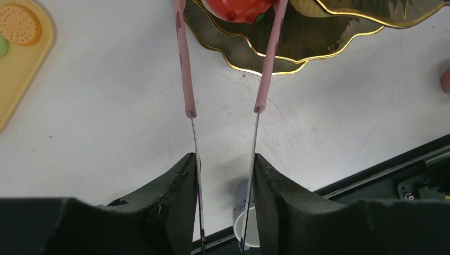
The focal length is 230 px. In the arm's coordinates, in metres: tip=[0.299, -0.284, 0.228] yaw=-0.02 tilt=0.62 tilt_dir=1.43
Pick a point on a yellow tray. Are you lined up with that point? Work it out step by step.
Yellow tray: at (20, 62)
Spot straight below the gripper: (216, 106)
Offset right in the image: about -0.265 m
Offset up in the image: about 0.066 m
Image right, in the arm's axes = (cos(yaw), sin(yaw)) = (cos(-0.02), sin(-0.02)) = (1.000, -0.020)
Image up, in the arm's axes = (-sin(yaw), cos(yaw)) = (0.020, 1.000)
Move = offset right * image right + offset up * image up = -0.265 * (1.000, -0.020) + 0.066 * (0.020, 1.000) = (-0.264, 0.071) m
Goal = tip + move = (0.299, -0.284) + (-0.264, 0.071) = (0.035, -0.213) m
Distance to move = sqrt((-0.264)^2 + 0.071^2) = 0.273 m
Lined up (within 0.02 m)? 0.273 >= 0.02, so no
